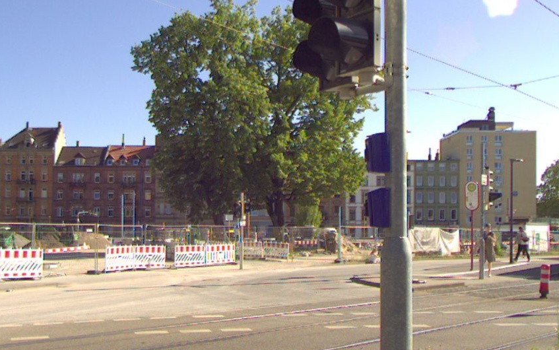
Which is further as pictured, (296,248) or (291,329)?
(296,248)

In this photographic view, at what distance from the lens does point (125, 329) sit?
9.28m

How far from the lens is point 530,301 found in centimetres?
1464

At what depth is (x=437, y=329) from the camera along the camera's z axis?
10046mm

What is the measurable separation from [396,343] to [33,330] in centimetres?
517

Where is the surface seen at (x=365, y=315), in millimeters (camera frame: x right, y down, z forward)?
(1493, 2386, 11535)

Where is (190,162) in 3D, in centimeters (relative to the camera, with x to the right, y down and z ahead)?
(-772, -103, 5539)

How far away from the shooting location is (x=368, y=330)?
9.96 meters

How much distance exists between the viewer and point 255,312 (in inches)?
462

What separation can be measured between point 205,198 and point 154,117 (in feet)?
29.8

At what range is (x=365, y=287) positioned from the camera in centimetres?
1739

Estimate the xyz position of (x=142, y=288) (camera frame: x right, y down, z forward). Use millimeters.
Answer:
(-3636, 2881, 16768)

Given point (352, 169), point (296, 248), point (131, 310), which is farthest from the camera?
point (352, 169)

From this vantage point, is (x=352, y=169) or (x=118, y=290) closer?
(x=118, y=290)

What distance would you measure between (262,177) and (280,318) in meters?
43.5

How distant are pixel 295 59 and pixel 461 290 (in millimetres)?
14262

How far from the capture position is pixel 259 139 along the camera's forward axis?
174 feet

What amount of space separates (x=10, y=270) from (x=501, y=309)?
1604 cm

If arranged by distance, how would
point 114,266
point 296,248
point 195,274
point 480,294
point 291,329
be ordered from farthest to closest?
point 296,248 > point 114,266 > point 195,274 > point 480,294 > point 291,329

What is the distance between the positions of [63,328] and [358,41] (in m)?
7.68

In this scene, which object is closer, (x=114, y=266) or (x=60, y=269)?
(x=60, y=269)

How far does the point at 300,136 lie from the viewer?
5140 cm

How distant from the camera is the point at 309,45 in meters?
3.30
